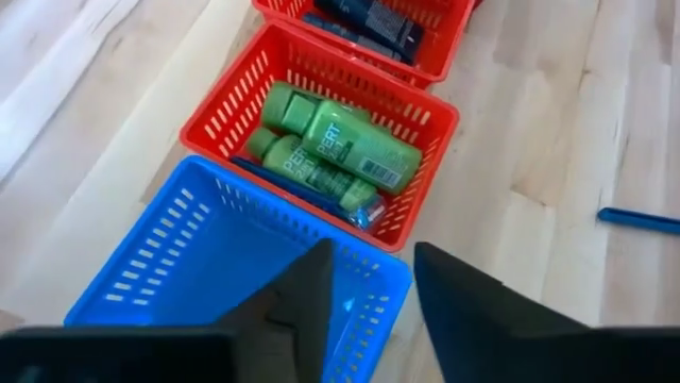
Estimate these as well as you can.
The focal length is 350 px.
Would the centre of the photo get closer to the blue basket at (159, 278) if the blue basket at (159, 278) were nudged slightly leftward? -> no
Would the blue basket at (159, 278) be right of centre in a horizontally flipped copy of this image? -> yes
